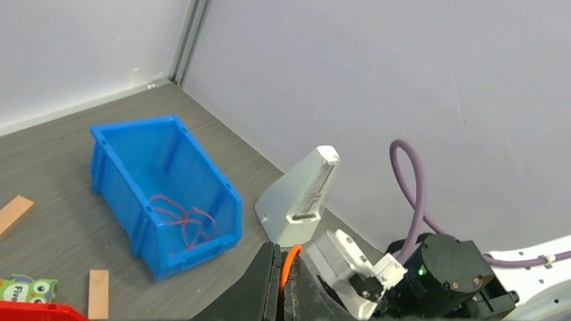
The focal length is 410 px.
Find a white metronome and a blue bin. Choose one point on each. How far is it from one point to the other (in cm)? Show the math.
White metronome: at (288, 207), depth ≈ 74.3 cm
Blue bin: at (151, 161), depth ≈ 75.3 cm
Offset across the image ≈ 26.5 cm
Depth offset = 75.3 − 74.3 = 1.0 cm
Distance = √(offset across the image² + depth offset²) = √(26.5² + 1.0²) = 26.5 cm
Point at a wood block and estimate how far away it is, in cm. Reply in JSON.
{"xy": [16, 209], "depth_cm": 58.4}
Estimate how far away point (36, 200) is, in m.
0.621
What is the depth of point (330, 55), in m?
0.821
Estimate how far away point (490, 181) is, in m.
0.785
